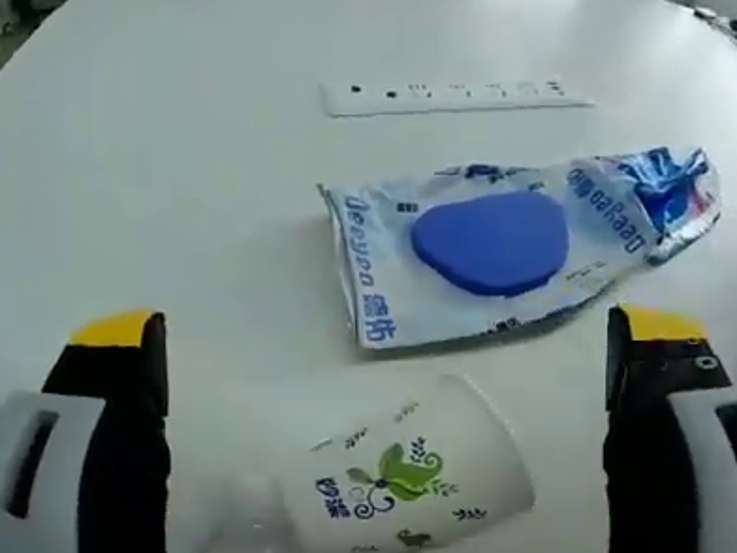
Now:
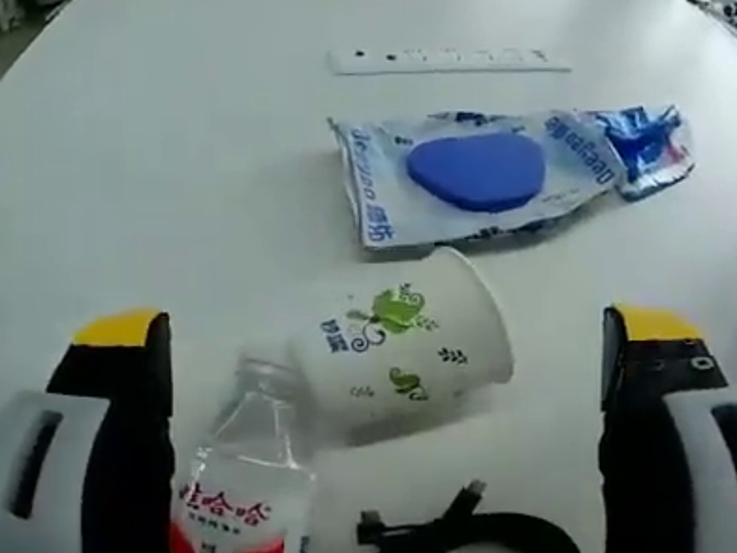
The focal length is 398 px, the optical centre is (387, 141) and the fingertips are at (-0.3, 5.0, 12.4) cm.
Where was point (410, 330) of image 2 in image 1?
[424, 496]
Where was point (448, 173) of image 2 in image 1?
[459, 250]
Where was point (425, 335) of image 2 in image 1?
[441, 500]
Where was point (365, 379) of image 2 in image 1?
[370, 539]
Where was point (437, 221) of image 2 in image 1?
[446, 311]
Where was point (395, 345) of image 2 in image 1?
[406, 510]
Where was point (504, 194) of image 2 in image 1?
[523, 275]
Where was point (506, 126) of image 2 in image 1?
[523, 183]
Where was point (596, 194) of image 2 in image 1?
[626, 267]
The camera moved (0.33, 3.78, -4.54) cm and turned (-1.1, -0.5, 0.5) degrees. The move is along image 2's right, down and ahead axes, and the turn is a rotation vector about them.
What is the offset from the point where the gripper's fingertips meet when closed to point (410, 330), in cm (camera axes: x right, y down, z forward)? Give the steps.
Same point in image 1: (424, 496)
Lens distortion: too large to triangulate
Estimated depth ≈ 14.2 cm
Right of the camera ≈ 0.9 cm
Down from the camera ≈ 7.3 cm
Offset = (right, down, depth) - fingertips = (0.9, 7.3, 14.2) - (-0.3, 5.0, 12.4) = (1.2, 2.3, 1.8) cm
Between the fingers? no
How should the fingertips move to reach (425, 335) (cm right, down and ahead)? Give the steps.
Same point in image 1: (441, 500)
Lens distortion: too large to triangulate
Estimated depth ≈ 14.2 cm
Right of the camera ≈ 1.5 cm
Down from the camera ≈ 7.6 cm
Offset = (right, down, depth) - fingertips = (1.5, 7.6, 14.2) - (-0.3, 5.0, 12.4) = (1.8, 2.6, 1.8) cm
Between the fingers? no
